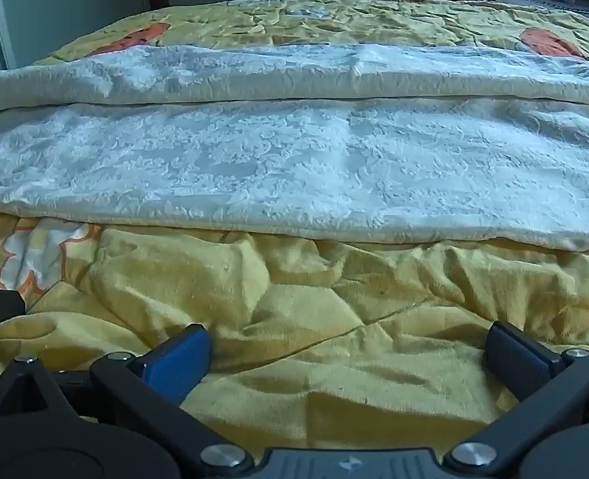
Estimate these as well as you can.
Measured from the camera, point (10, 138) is 304 mm away.
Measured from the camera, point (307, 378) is 128 mm away.
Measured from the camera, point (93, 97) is 329 mm away.
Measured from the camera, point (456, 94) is 277 mm away.
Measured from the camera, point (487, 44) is 420 mm away.
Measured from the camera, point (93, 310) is 163 mm away.
